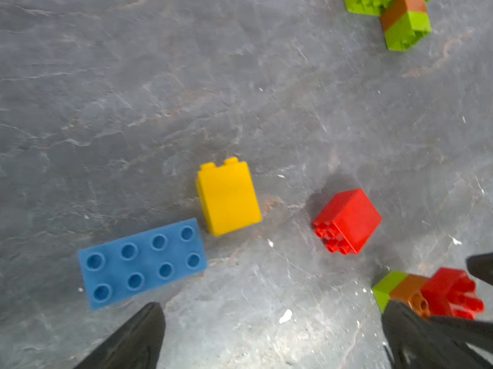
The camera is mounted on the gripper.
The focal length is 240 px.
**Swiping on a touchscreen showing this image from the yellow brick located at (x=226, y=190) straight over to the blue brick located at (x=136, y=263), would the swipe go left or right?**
left

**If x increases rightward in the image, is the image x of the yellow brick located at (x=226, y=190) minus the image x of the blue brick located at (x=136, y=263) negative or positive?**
positive

